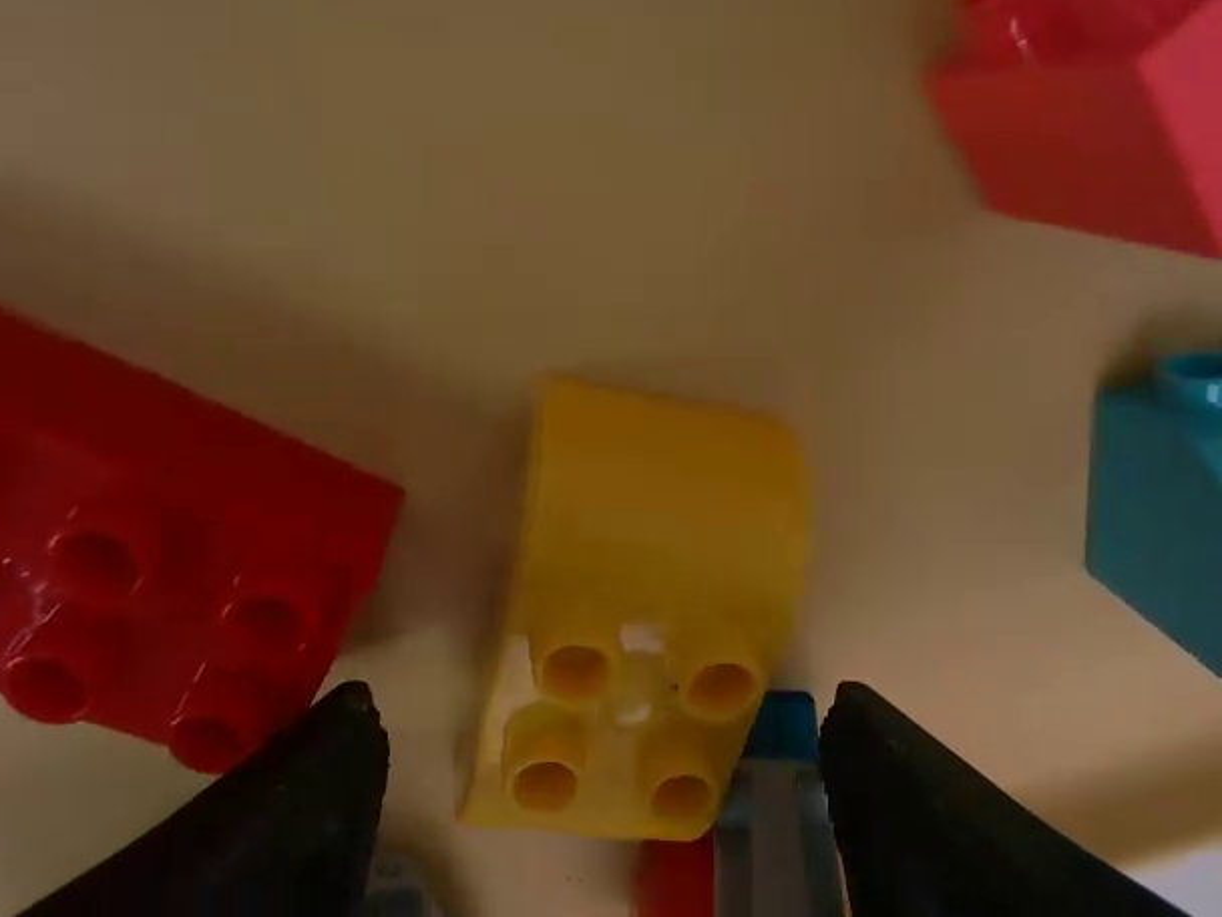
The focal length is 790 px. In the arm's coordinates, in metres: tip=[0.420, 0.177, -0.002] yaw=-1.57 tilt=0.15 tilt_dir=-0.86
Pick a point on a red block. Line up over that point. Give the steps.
Red block: pixel (135, 554)
Going straight down, the gripper lands at: (600, 726)
Error right in the image ≈ -0.046 m
Error up in the image ≈ 0.029 m
Image right, in the arm's axes = (cos(yaw), sin(yaw)) = (cos(-1.57), sin(-1.57)) = (0.001, -1.000)
Image up, in the arm's axes = (-sin(yaw), cos(yaw)) = (1.000, 0.001)
Move = error right × image right + error up × image up = -0.046 × (0.001, -1.000) + 0.029 × (1.000, 0.001) = (0.029, 0.046) m
New position = tip + move = (0.420, 0.177) + (0.029, 0.046) = (0.449, 0.223) m
Distance to move = √(0.029² + 0.046²) = 0.054 m
Lined up before the move (within 0.02 m)? 0.054 ≥ 0.02, so no
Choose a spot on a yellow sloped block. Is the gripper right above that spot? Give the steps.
Yellow sloped block: pixel (670, 525)
Going straight down, the gripper lands at: (600, 726)
Error right in the image ≈ 0.007 m
Error up in the image ≈ 0.027 m
Image right, in the arm's axes = (cos(yaw), sin(yaw)) = (cos(-1.57), sin(-1.57)) = (0.001, -1.000)
Image up, in the arm's axes = (-sin(yaw), cos(yaw)) = (1.000, 0.001)
Move = error right × image right + error up × image up = 0.007 × (0.001, -1.000) + 0.027 × (1.000, 0.001) = (0.027, -0.007) m
New position = tip + move = (0.420, 0.177) + (0.027, -0.007) = (0.447, 0.170) m
Distance to move = √(0.027² + (-0.007)²) = 0.028 m
Lined up (within 0.02 m)? 0.028 ≥ 0.02, so no
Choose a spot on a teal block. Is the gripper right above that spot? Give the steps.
Teal block: pixel (1162, 505)
Going straight down, the gripper lands at: (600, 726)
Error right in the image ≈ 0.071 m
Error up in the image ≈ 0.023 m
Image right, in the arm's axes = (cos(yaw), sin(yaw)) = (cos(-1.57), sin(-1.57)) = (0.001, -1.000)
Image up, in the arm's axes = (-sin(yaw), cos(yaw)) = (1.000, 0.001)
Move = error right × image right + error up × image up = 0.071 × (0.001, -1.000) + 0.023 × (1.000, 0.001) = (0.023, -0.071) m
New position = tip + move = (0.420, 0.177) + (0.023, -0.071) = (0.443, 0.106) m
Distance to move = √(0.023² + (-0.071)²) = 0.075 m
Lined up (within 0.02 m)? 0.075 ≥ 0.02, so no
